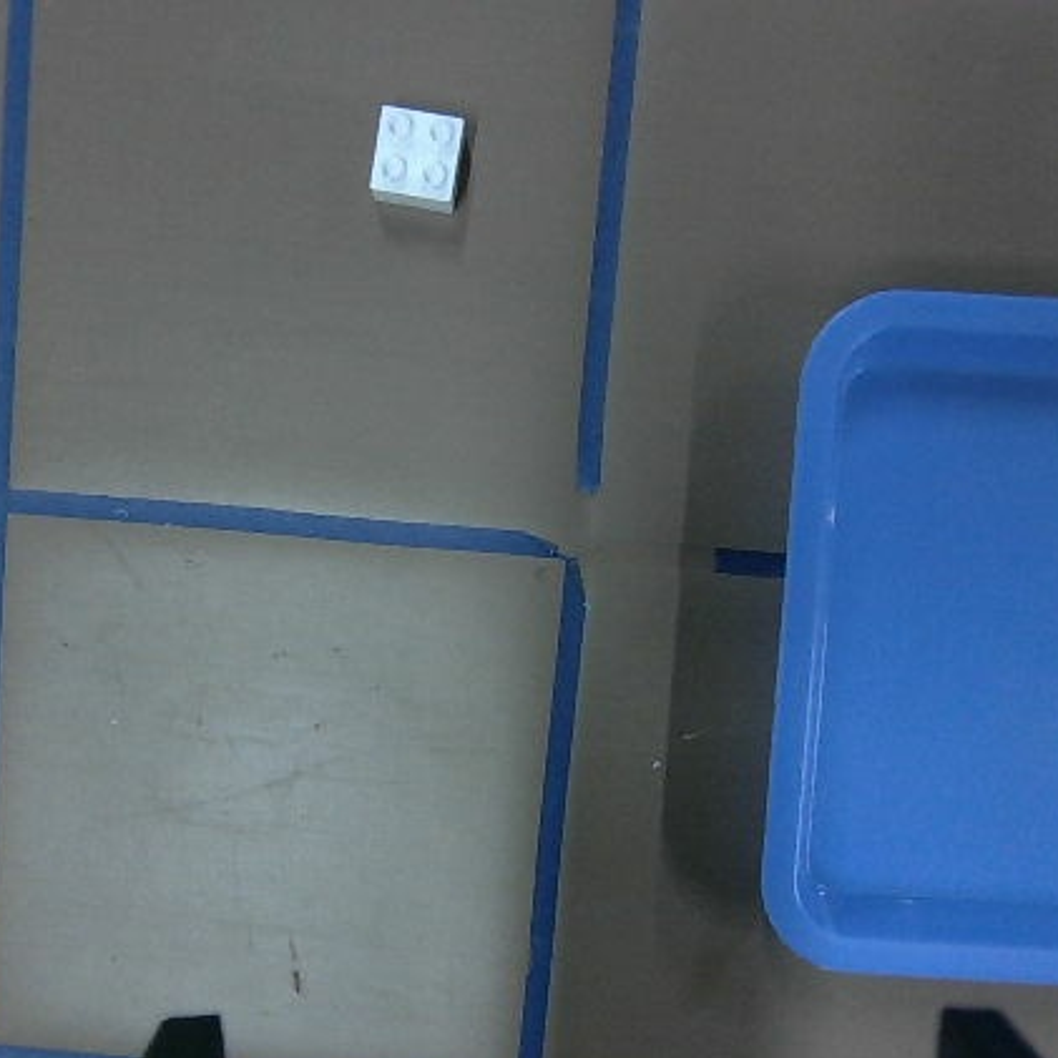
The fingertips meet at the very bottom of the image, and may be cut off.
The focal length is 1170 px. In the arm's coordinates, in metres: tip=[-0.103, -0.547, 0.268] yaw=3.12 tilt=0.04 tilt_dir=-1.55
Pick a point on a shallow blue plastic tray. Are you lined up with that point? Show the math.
Shallow blue plastic tray: at (1034, 765)
Spot straight below the gripper: (537, 707)
Gap right in the image ≈ 0.184 m
Gap up in the image ≈ -0.026 m
Image right, in the arm's axes = (cos(yaw), sin(yaw)) = (cos(3.12), sin(3.12)) = (-1.000, 0.022)
Image up, in the arm's axes = (-sin(yaw), cos(yaw)) = (-0.022, -1.000)
Move = gap right × image right + gap up × image up = 0.184 × (-1.000, 0.022) + (-0.026) × (-0.022, -1.000) = (-0.183, 0.030) m
Goal = tip + move = (-0.103, -0.547) + (-0.183, 0.030) = (-0.286, -0.517) m
Length of the move = √((-0.183)² + 0.030²) = 0.185 m
Lined up (within 0.02 m)? 0.185 ≥ 0.02, so no
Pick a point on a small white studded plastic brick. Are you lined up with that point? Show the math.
Small white studded plastic brick: at (420, 144)
Spot straight below the gripper: (537, 707)
Gap right in the image ≈ -0.036 m
Gap up in the image ≈ 0.201 m
Image right, in the arm's axes = (cos(yaw), sin(yaw)) = (cos(3.12), sin(3.12)) = (-1.000, 0.022)
Image up, in the arm's axes = (-sin(yaw), cos(yaw)) = (-0.022, -1.000)
Move = gap right × image right + gap up × image up = -0.036 × (-1.000, 0.022) + 0.201 × (-0.022, -1.000) = (0.032, -0.202) m
Goal = tip + move = (-0.103, -0.547) + (0.032, -0.202) = (-0.071, -0.749) m
Length of the move = √(0.032² + (-0.202)²) = 0.205 m
Lined up (within 0.02 m)? 0.205 ≥ 0.02, so no
